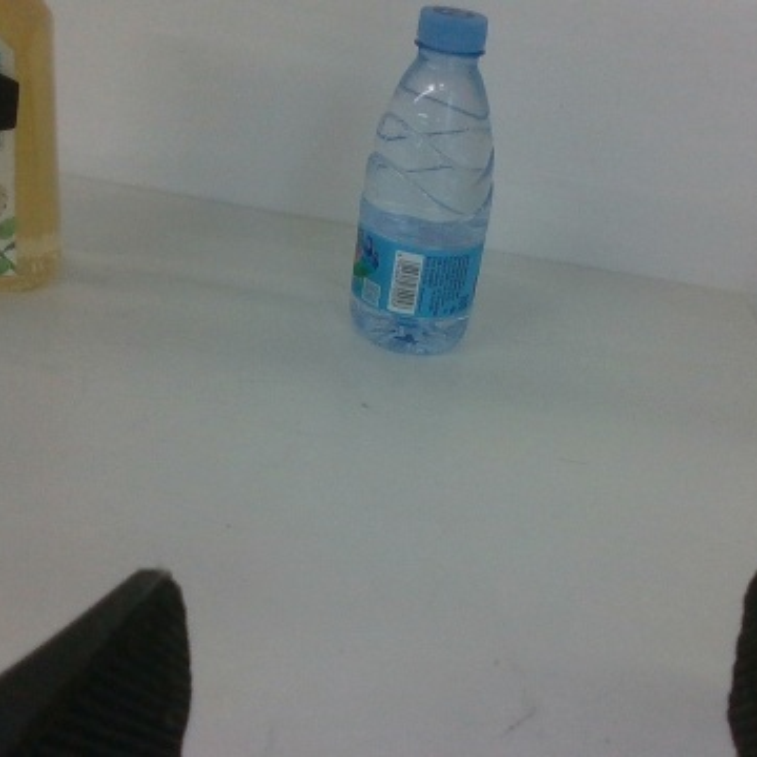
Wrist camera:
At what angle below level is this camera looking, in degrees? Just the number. 30
